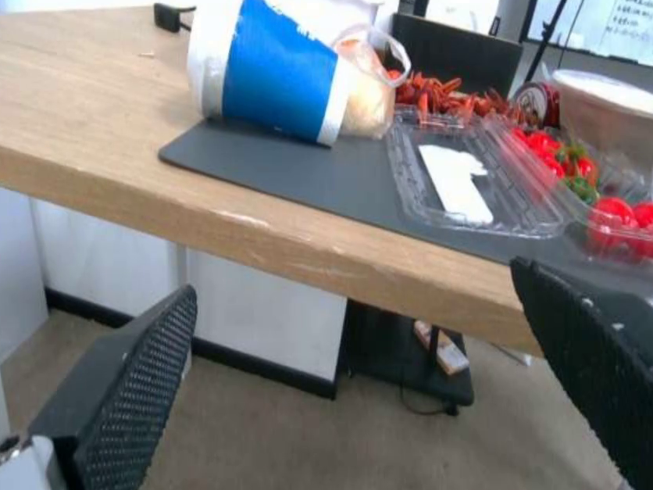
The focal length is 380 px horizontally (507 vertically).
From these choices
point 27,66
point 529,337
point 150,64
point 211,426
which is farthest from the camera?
point 211,426

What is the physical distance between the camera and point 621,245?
253mm

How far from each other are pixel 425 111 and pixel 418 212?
0.660 feet

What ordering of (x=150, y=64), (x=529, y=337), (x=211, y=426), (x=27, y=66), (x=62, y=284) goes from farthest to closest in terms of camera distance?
(x=62, y=284)
(x=211, y=426)
(x=150, y=64)
(x=27, y=66)
(x=529, y=337)

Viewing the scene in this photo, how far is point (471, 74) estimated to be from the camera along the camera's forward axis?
2.219 feet

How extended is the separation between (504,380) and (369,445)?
58.0cm

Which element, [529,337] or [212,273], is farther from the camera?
[212,273]

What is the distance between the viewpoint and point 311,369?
109.4 cm

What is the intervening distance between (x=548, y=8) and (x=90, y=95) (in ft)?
8.365

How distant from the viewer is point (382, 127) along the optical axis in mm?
355

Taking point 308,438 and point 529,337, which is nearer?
point 529,337

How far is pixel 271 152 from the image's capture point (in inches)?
11.39

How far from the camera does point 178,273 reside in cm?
93.9

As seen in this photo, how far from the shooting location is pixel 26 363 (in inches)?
39.41

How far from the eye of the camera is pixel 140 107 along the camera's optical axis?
1.030ft

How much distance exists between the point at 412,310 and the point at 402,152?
152 millimetres

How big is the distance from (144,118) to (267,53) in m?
0.107

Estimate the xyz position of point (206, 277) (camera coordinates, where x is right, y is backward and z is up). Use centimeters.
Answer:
(-32.9, -103.6, -6.9)

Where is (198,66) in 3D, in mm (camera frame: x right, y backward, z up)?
(-95, -280, 99)

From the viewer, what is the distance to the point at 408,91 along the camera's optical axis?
0.445 meters

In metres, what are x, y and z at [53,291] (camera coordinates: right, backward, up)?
(-0.834, -1.132, -0.108)

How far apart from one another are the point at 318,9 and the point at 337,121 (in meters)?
0.367

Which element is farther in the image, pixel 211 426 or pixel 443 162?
pixel 211 426
